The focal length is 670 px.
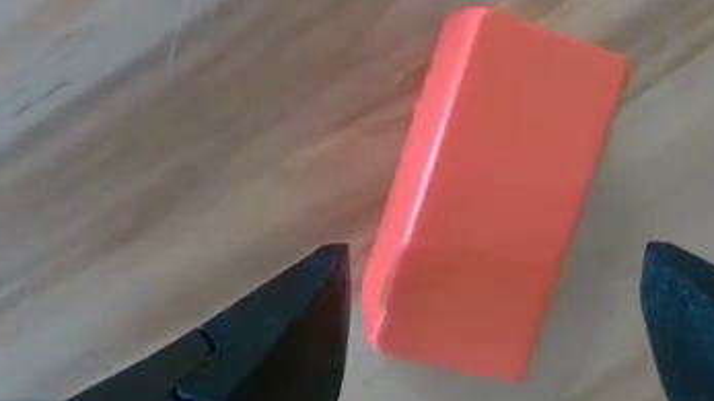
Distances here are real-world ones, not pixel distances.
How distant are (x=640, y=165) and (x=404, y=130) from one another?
0.180ft

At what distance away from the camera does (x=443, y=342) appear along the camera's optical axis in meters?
0.121

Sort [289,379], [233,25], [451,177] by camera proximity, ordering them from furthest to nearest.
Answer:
[233,25], [451,177], [289,379]

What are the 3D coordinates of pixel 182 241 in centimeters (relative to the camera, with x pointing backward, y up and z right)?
(-14.4, -0.8, -3.5)

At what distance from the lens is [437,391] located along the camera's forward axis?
155mm

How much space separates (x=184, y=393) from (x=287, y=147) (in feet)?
0.268

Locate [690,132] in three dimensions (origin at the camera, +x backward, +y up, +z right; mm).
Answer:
(-144, 15, 76)

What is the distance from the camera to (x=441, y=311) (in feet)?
0.393

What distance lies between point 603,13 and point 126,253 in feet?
0.369

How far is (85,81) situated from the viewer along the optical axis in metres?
0.136

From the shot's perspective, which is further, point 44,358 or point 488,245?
point 44,358

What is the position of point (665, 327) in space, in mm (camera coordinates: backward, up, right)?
(-92, -18, 44)

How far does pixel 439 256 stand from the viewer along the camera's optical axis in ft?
0.385

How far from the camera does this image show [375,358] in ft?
0.499

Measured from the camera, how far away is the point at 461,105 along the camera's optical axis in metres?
0.111

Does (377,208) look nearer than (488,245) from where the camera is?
No

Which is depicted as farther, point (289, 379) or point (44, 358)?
point (44, 358)

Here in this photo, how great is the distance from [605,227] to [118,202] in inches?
4.13

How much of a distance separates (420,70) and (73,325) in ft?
0.291

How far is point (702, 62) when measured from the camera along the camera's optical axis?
0.141 m

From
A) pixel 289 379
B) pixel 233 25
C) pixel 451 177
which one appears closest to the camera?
pixel 289 379

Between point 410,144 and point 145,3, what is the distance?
0.192 ft

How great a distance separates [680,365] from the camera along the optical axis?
0.291ft
